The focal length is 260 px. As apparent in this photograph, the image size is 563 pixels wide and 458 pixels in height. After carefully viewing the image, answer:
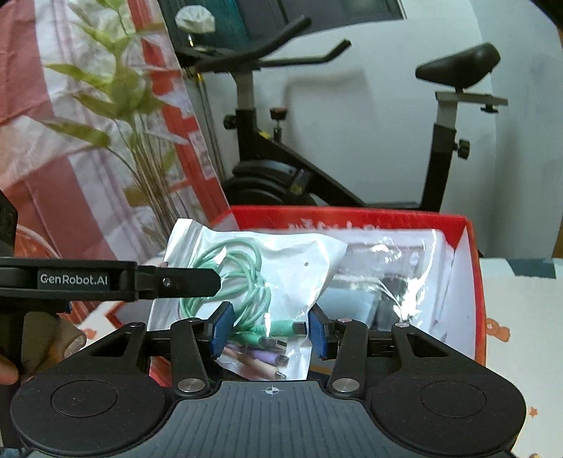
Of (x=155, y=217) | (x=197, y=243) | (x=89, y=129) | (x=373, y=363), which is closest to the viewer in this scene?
(x=373, y=363)

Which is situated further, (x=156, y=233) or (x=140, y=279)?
(x=156, y=233)

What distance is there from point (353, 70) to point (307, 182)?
46.4 cm

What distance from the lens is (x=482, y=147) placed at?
651 mm

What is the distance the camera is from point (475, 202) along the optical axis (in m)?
0.77

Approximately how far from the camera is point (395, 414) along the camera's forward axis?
4.6 cm

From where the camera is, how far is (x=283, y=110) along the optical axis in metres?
0.69

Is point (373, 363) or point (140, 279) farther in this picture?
point (140, 279)

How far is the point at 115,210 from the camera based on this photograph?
0.51 m

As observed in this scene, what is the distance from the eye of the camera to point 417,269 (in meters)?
0.20

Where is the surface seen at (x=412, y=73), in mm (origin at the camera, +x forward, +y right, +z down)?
(645, 479, -579)

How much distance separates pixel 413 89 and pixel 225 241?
878 mm

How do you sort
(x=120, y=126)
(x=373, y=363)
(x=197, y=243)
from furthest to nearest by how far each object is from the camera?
(x=120, y=126) > (x=197, y=243) > (x=373, y=363)

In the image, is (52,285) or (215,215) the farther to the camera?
(215,215)

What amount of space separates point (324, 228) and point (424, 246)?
0.385 ft

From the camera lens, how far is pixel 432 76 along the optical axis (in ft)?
1.43

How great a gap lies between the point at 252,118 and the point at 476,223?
36.70 inches

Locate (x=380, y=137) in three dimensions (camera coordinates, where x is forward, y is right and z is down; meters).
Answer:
(0.838, 0.399, -0.390)

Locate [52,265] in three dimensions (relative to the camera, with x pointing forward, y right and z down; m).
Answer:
(0.086, -0.096, 0.009)

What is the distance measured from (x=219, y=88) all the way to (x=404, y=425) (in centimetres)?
123.6

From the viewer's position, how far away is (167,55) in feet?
1.79

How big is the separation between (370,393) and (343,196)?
748mm

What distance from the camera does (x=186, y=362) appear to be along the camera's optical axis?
7.1cm
